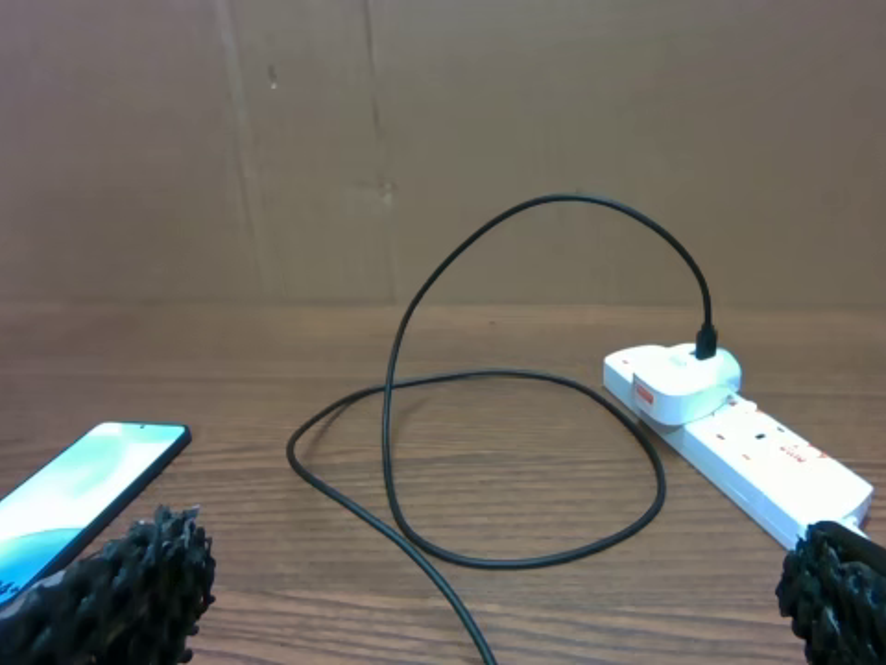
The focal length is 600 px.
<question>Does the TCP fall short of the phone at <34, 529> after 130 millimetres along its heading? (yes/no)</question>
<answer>Yes.</answer>
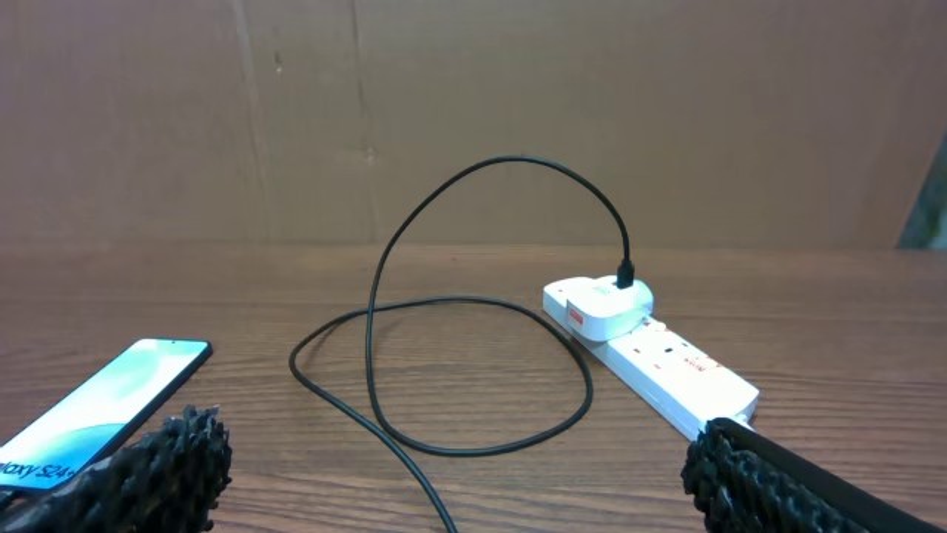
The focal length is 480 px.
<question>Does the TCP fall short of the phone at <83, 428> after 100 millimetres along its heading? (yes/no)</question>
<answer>Yes.</answer>
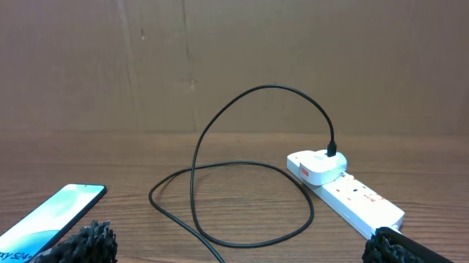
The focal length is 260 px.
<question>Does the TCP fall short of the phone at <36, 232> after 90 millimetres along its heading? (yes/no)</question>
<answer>Yes.</answer>
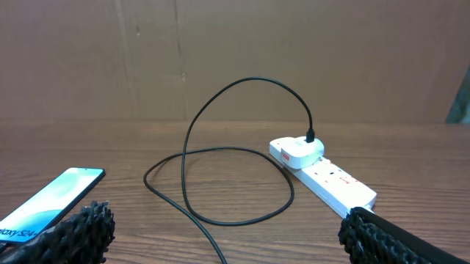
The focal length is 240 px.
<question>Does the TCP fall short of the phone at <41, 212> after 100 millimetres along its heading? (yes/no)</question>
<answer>Yes.</answer>
